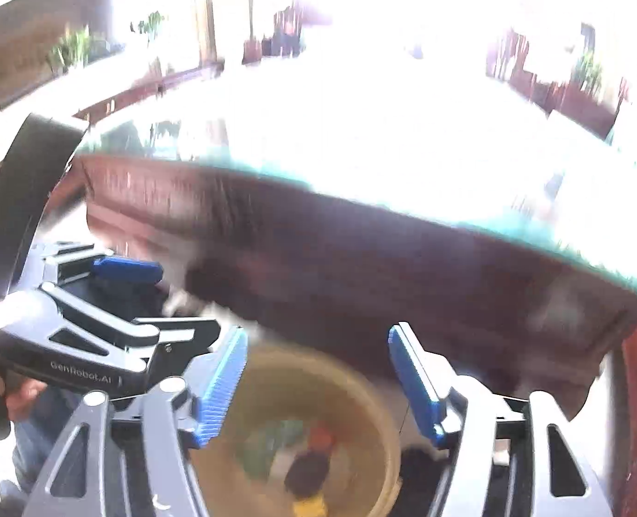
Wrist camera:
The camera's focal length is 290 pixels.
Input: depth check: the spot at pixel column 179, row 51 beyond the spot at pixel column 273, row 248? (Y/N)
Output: Y.
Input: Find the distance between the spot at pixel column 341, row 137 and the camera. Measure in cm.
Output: 25cm.
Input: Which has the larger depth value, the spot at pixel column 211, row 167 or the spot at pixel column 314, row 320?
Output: The spot at pixel column 314, row 320.
